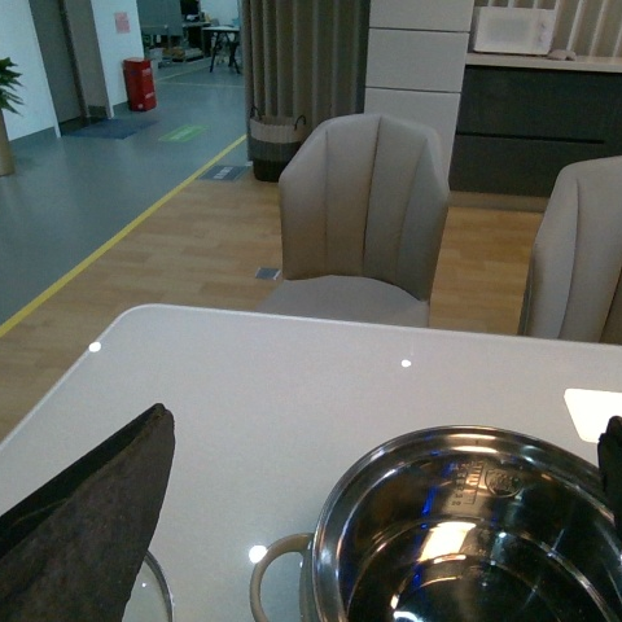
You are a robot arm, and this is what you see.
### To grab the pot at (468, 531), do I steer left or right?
My answer: right.

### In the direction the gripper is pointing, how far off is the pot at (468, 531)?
Something like 18.9 cm.

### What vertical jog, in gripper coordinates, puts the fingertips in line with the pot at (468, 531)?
Move 27.7 cm down.

